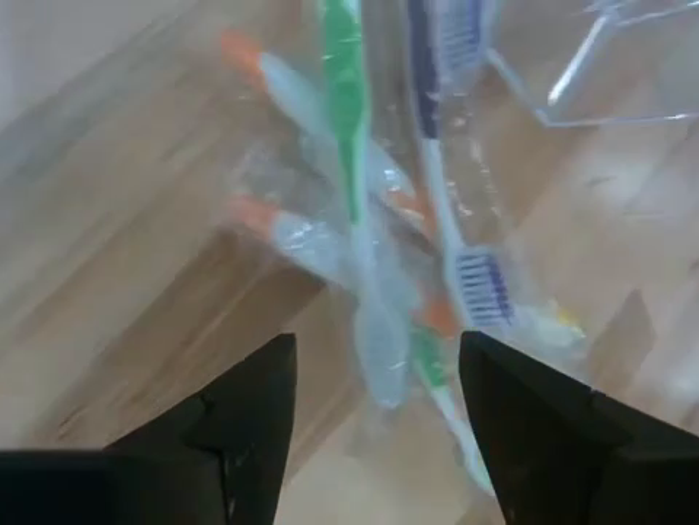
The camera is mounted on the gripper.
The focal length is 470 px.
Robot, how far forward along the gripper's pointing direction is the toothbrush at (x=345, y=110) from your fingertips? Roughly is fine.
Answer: 3 centimeters.
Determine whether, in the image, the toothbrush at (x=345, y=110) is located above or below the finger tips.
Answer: Above.
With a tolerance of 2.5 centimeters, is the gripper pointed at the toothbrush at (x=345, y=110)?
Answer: No.
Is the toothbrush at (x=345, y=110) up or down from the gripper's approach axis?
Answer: Up.
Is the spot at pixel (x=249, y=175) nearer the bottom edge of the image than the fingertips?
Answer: No.
